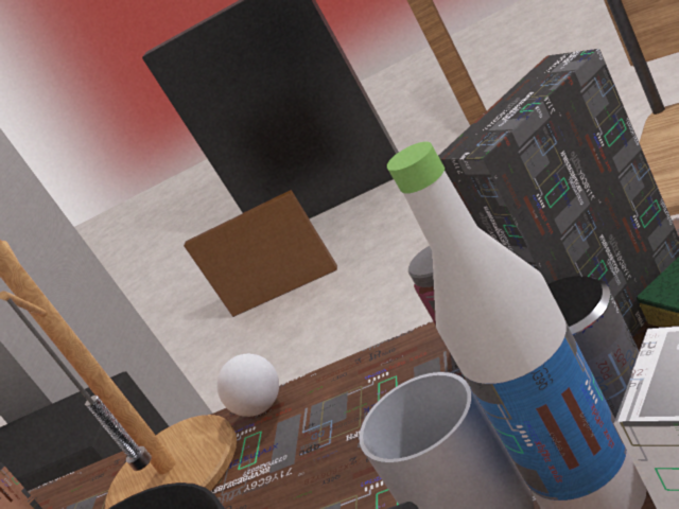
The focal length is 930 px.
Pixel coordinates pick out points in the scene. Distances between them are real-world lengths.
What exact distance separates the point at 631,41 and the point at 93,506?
58.81 inches

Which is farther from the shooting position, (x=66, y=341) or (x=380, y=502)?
(x=66, y=341)

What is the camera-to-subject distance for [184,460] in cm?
98.2

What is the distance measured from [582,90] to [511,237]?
0.436 feet

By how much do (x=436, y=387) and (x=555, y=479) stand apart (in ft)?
0.396

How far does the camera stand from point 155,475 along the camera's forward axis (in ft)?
3.236

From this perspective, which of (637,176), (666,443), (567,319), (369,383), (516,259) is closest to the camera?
(666,443)

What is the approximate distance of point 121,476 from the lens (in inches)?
40.18

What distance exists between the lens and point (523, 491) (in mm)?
692

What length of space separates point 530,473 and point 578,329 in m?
0.109

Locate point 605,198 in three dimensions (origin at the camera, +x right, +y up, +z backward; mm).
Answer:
(219, 46, -770)

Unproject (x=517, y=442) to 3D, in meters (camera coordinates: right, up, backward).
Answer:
(0.118, -0.125, -0.621)

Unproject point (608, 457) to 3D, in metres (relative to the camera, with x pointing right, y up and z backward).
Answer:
(0.180, -0.136, -0.626)

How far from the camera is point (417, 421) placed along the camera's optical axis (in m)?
0.727

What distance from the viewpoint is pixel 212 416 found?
102.9 cm

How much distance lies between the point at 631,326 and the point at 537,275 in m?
0.249

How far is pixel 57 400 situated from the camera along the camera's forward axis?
1.851 m

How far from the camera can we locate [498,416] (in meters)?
0.614

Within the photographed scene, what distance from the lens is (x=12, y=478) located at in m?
0.792

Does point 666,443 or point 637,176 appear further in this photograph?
point 637,176

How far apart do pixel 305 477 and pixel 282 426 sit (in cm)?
10.0

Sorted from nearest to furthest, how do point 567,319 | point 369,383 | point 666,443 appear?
point 666,443 → point 567,319 → point 369,383

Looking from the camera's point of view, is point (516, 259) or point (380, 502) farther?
point (380, 502)
